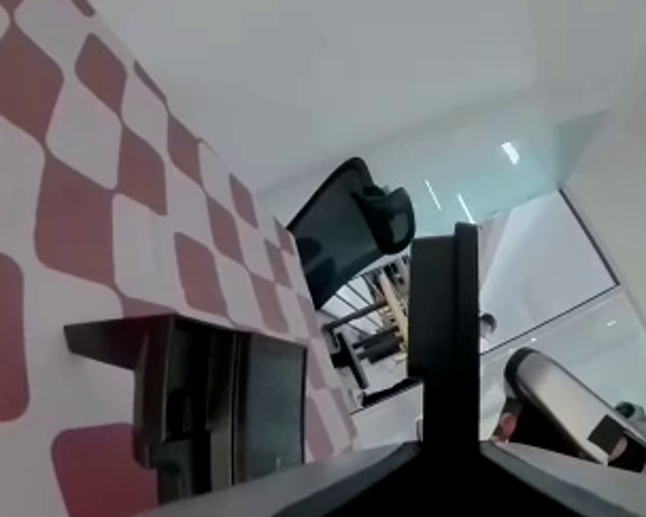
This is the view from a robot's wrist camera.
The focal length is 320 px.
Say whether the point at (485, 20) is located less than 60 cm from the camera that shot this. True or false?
False
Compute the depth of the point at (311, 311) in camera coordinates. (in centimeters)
61.7 cm
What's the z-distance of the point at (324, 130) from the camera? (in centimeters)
122.1 cm
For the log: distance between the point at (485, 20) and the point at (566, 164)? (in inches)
50.9 in
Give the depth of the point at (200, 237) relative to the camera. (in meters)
0.371 m
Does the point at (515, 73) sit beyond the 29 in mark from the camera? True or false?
True
